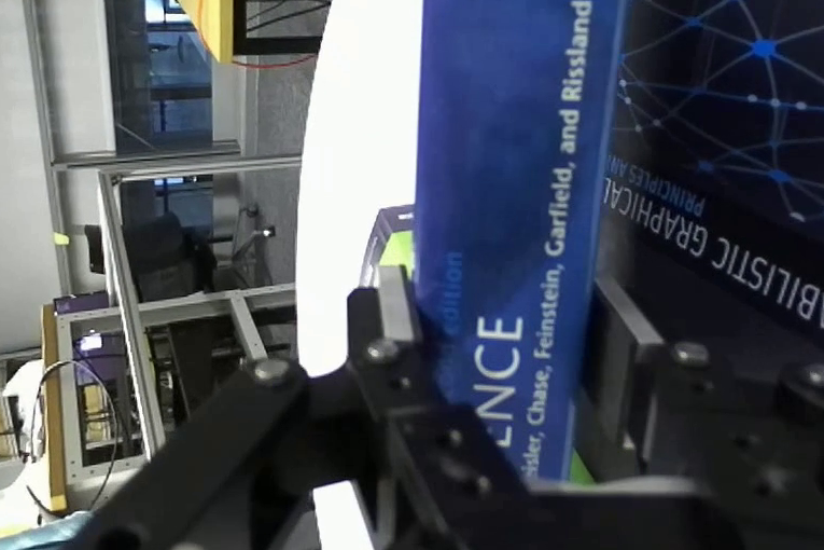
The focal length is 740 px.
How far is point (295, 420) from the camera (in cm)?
11.4
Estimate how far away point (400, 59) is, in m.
0.603
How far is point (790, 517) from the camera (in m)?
0.082
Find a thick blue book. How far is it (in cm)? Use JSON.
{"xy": [521, 106], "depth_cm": 13.1}
